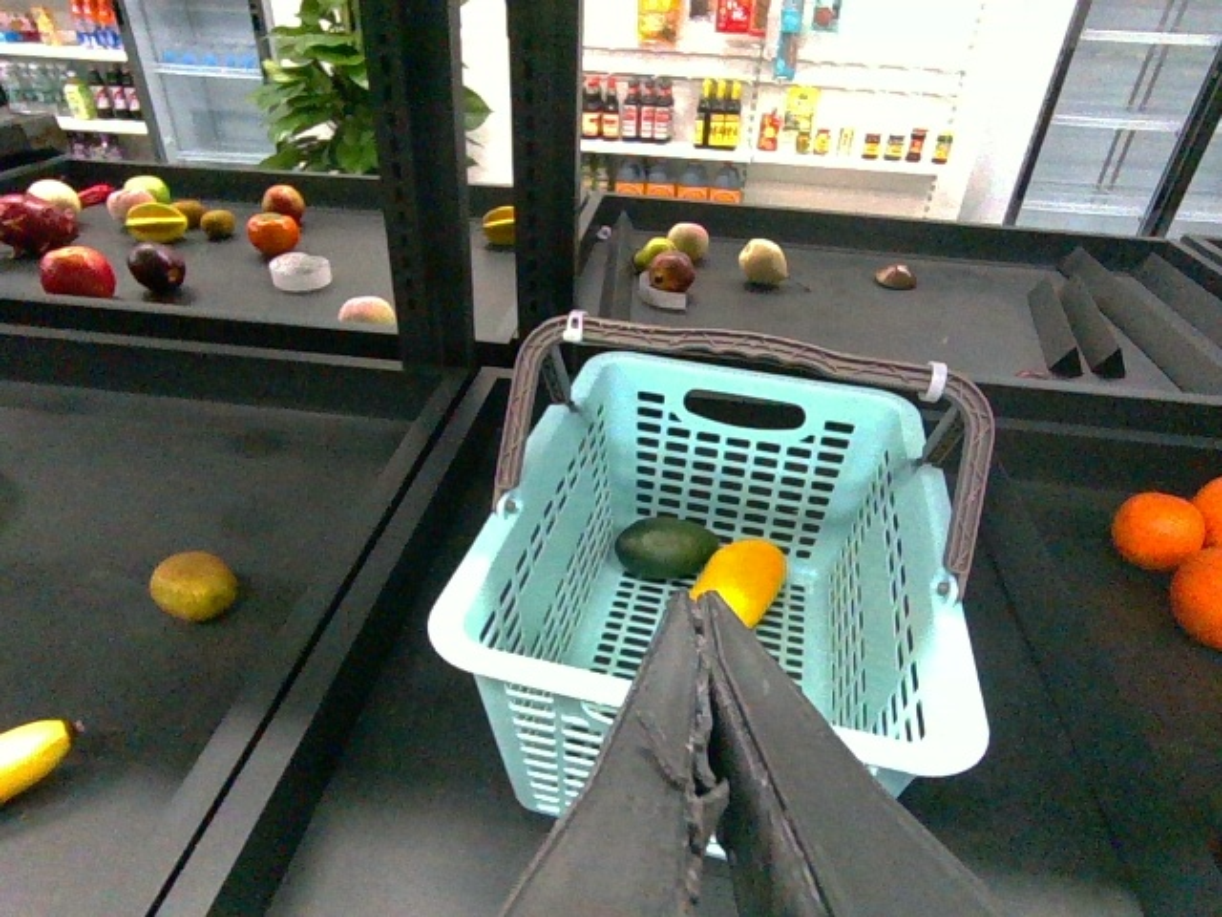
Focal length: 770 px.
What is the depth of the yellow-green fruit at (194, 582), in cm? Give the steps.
Real span ≈ 6.4 cm
Edges: (194, 551), (194, 621)
Span in the image = 621 - 551 = 70 px
Depth = focal length * real span / span in the image = 770 * 6.4 / 70 = 70.4 cm
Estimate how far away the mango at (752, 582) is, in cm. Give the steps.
Real span ≈ 6.6 cm
Edges: (711, 557), (775, 596)
Span in the image = sqrt((775 - 711)^2 + (596 - 557)^2) = 75 px
Depth = focal length * real span / span in the image = 770 * 6.6 / 75 = 67.8 cm
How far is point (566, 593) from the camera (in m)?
0.62
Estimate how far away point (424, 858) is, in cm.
50.6
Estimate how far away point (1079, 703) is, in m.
0.61
